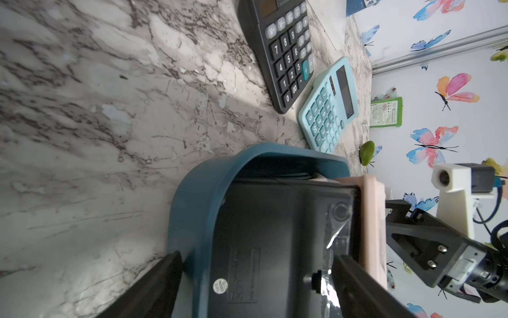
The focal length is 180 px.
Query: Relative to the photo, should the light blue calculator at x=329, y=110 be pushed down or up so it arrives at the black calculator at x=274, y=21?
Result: Up.
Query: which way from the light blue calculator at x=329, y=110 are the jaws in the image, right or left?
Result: Left.
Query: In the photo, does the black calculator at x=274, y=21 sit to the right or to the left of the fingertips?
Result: Right.
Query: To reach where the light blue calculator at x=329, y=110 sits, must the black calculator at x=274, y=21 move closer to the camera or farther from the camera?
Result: Farther.
